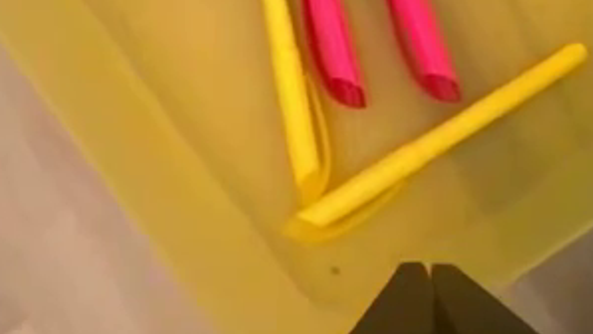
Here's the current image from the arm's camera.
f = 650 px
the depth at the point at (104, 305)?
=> Approximately 298 mm
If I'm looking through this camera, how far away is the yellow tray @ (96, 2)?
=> Approximately 283 mm
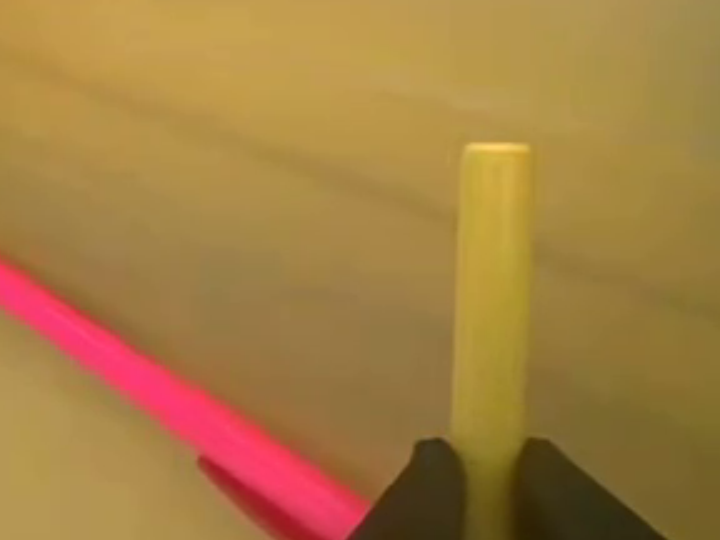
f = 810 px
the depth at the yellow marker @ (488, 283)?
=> Approximately 100 mm
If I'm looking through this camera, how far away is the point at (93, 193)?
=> Approximately 202 mm
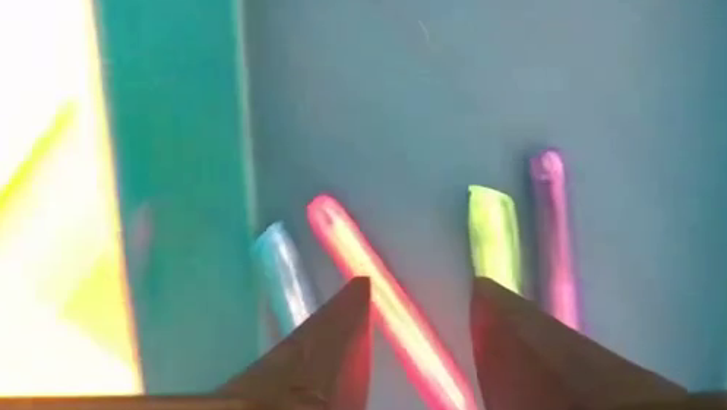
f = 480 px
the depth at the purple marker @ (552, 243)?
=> Approximately 146 mm
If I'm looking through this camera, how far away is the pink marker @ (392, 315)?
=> Approximately 153 mm
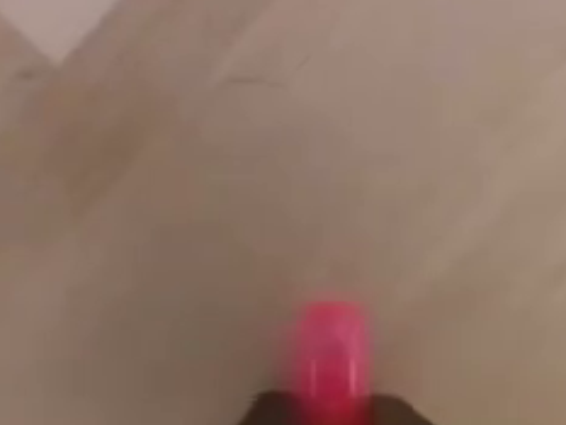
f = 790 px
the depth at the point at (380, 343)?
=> Approximately 109 mm
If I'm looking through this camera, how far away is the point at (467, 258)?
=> Approximately 111 mm
